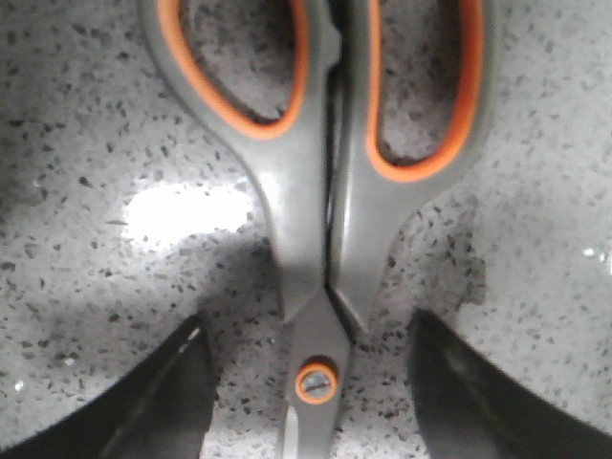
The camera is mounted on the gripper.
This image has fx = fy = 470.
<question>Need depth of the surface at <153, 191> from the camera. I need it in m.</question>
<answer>About 0.119 m.</answer>
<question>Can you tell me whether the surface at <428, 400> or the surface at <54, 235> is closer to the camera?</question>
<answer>The surface at <428, 400> is the nearer one.</answer>
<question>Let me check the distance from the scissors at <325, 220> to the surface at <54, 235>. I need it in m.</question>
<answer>I get 0.069 m.</answer>
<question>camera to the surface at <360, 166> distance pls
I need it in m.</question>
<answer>Close to 0.109 m.</answer>
